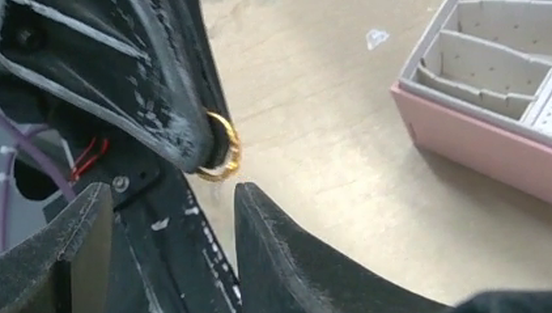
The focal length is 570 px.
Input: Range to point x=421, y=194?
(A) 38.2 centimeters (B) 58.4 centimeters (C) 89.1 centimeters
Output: A
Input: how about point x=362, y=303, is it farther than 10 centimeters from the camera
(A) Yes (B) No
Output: B
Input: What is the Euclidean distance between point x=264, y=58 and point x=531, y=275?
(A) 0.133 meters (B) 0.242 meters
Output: B
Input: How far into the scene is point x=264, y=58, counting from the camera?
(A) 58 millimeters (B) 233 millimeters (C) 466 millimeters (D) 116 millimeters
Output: C
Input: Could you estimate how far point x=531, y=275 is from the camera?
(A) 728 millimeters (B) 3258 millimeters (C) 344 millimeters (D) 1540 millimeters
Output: C
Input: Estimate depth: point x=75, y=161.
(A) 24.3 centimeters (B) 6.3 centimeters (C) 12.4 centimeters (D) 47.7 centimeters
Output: D
